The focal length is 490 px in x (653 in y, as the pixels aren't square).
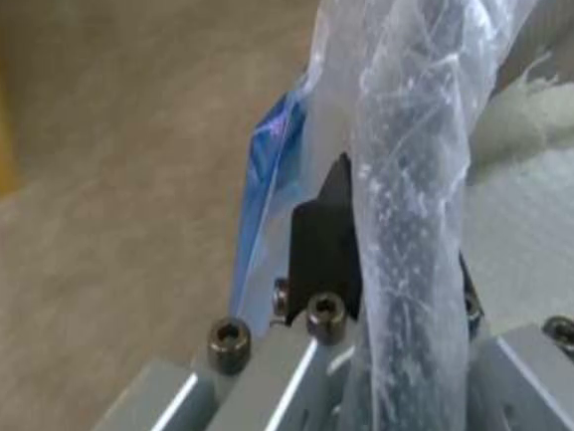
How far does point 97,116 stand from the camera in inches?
20.93

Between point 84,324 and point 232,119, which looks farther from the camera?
point 232,119

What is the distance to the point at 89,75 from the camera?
0.55 meters

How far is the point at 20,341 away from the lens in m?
0.44

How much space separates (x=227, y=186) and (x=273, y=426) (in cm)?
44.5

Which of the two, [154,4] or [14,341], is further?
[154,4]

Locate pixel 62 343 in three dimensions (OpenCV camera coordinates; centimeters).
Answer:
(-19.8, 8.5, 44.2)

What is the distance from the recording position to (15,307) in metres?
0.45

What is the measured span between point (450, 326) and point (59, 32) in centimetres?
57.7

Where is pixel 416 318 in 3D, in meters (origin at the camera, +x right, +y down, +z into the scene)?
(0.026, 0.015, 0.097)

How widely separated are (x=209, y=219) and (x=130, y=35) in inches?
8.12

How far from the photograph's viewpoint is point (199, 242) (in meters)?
0.49

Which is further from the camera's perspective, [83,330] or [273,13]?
[273,13]

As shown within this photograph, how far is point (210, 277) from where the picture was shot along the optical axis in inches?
18.81

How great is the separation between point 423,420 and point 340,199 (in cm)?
5.5

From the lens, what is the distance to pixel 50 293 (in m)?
0.46

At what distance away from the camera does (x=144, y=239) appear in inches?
19.27

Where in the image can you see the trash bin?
(412, 163)
